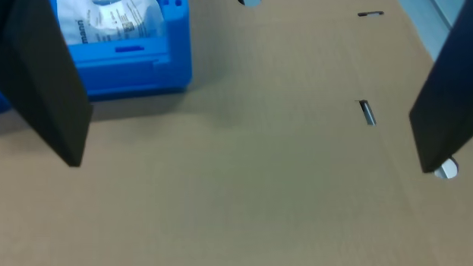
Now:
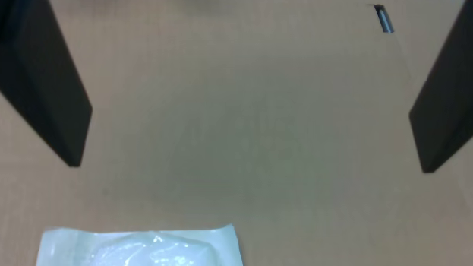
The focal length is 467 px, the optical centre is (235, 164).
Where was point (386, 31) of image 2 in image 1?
[370, 123]
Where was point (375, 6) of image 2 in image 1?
[360, 101]
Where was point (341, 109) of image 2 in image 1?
[338, 196]
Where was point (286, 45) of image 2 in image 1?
[292, 146]
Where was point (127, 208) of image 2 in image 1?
out of view
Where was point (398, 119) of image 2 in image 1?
[383, 200]
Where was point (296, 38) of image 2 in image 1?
[299, 138]
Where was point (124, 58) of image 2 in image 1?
[171, 173]
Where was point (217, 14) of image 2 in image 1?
[236, 126]
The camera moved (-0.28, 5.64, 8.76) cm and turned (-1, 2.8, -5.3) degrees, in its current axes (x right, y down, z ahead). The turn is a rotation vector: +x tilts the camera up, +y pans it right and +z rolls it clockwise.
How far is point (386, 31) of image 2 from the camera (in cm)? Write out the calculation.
Match in image 1: (370, 123)
Lens distortion: small
Corrected for the turn = (370, 123) rotated by (1, -2.8, 5.3) degrees = (349, 127)
Parallax in y = 127 - 31 = 96 px
Pixels from centre = 127 - 164 = -37 px
Depth = (focal length * move down - pixels from centre * move ahead) / parallax = (467 * 5.64 - (-37) * 8.76) / 96 = (2633.88 - (-324.12)) / 96 = 2958 / 96 = 30.8 cm
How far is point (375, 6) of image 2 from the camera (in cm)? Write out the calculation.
Match in image 1: (360, 101)
Lens distortion: small
Corrected for the turn = (360, 101) rotated by (1, -2.8, 5.3) degrees = (342, 104)
Parallax in y = 104 - 6 = 98 px
Pixels from centre = 104 - 164 = -60 px
Depth = (focal length * move down - pixels from centre * move ahead) / parallax = (467 * 5.64 - (-60) * 8.76) / 98 = (2633.88 - (-525.6)) / 98 = 3159.48 / 98 = 32.2 cm
